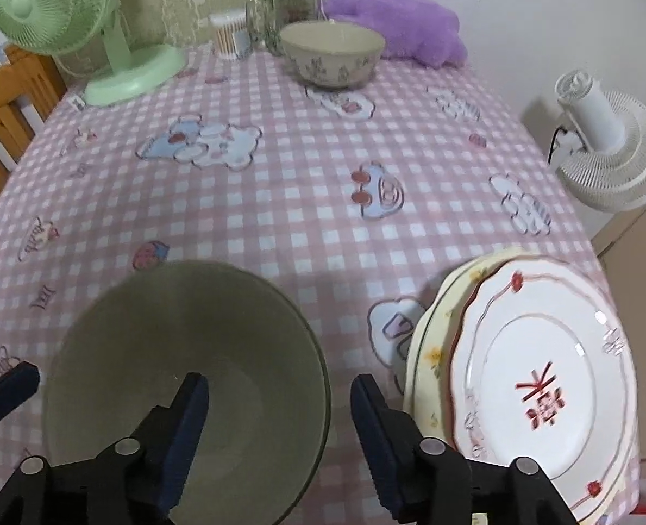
1. Estimate depth: the surface at <51, 155>. In cm, please. Answer in a sentence.
It's roughly 31.2 centimeters from the lens.
2. distance from camera to the surface at <405, 502>? In cm, please. Answer in a sentence.
The surface at <405, 502> sits about 5.9 centimeters away.
3. How far is the cotton swab box near <230, 36> from where the picture was taken? In cm, please. Tell me briefly.
Looks like 38.8 centimeters.
4. How much distance lies between the purple plush near <395, 23> and the surface at <256, 238>, point to point? In cm, please. Tell me briefly.
Around 40.4 centimeters.
5. Which one is less deep in the scene, the purple plush near <395, 23> or the patterned cream bowl near <333, 55>? Tell me briefly.
Should be the patterned cream bowl.
6. Is the surface at <256, 238> more remote from the camera than the surface at <121, 370>?
Yep
7. Depth reading at the surface at <91, 274>? In cm, please. Tell me briefly.
Around 22.8 centimeters.
